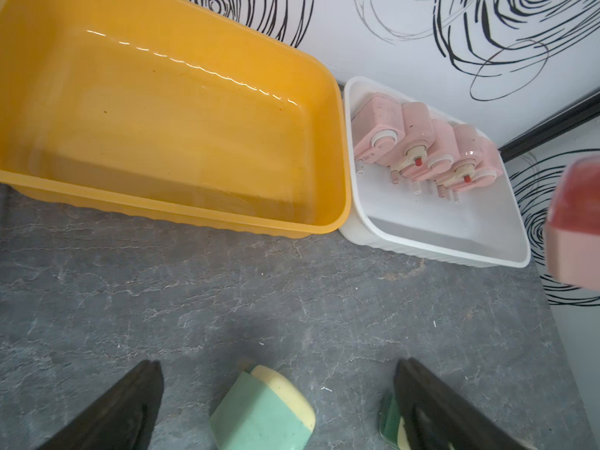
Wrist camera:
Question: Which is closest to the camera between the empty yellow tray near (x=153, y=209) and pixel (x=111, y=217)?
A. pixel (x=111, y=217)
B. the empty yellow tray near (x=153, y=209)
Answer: B

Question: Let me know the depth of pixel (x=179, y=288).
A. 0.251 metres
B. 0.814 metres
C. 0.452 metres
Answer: A

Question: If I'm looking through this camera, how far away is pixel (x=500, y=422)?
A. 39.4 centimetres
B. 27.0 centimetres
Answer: A

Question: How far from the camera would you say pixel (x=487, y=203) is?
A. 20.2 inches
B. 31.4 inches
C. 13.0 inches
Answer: A

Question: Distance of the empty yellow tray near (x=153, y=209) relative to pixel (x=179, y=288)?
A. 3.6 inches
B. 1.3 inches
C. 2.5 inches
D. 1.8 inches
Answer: A

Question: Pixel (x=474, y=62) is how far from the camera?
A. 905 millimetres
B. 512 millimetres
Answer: B

